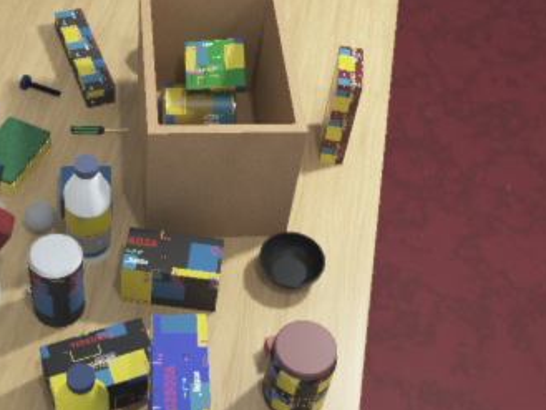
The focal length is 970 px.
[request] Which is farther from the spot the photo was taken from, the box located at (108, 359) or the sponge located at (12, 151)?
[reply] The sponge.
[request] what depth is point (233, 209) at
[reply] 1.33 m.
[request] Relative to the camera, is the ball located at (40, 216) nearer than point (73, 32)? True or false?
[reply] True.
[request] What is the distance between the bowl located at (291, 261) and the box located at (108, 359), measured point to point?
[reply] 0.32 m.
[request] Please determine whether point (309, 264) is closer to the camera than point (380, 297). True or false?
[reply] True.
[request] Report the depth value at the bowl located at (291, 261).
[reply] 1.36 m.
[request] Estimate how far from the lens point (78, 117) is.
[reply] 1.49 m.
